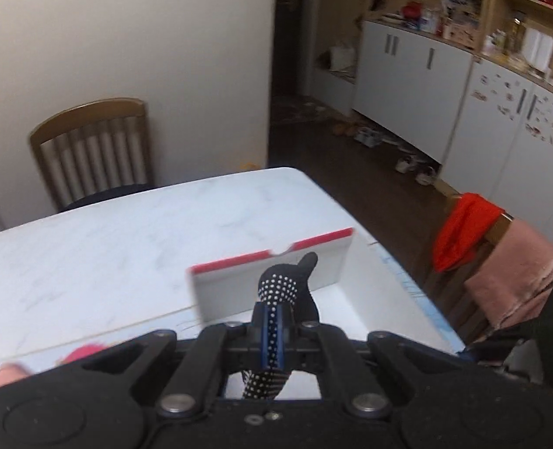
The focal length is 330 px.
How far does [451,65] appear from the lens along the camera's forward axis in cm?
158.3

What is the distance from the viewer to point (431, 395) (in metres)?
0.058

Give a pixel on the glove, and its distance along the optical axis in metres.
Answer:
(287, 284), 0.149 metres

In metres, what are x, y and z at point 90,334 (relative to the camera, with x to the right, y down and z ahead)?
(-0.242, 0.142, 0.358)

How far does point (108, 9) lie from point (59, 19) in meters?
0.170

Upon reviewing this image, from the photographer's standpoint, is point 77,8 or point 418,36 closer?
point 77,8

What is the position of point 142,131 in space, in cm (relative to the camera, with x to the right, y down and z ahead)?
(-45.5, -32.0, 102.0)

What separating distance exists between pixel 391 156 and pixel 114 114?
1926 millimetres

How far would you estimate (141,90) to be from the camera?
3.390 ft

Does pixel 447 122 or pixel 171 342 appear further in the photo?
pixel 447 122

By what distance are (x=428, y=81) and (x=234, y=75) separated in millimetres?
1322

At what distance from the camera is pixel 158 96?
3.538ft

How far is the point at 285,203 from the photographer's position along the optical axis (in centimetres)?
58.8

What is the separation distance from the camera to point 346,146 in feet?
7.783

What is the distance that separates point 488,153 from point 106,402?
2009 millimetres

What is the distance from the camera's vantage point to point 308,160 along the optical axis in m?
2.175

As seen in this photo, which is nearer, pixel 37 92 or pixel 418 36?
pixel 37 92

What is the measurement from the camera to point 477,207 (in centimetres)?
59.8

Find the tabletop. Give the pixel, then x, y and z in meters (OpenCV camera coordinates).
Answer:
[77,258], at (-0.321, 0.052, 0.454)
